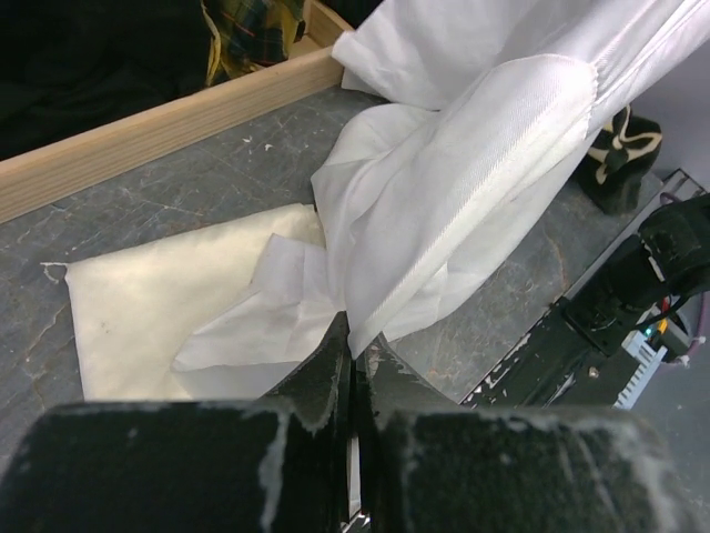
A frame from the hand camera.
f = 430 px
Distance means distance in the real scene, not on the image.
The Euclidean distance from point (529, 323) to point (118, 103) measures 47 centimetres.
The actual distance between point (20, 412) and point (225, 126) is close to 34 centimetres.
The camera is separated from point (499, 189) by 13 centimetres.
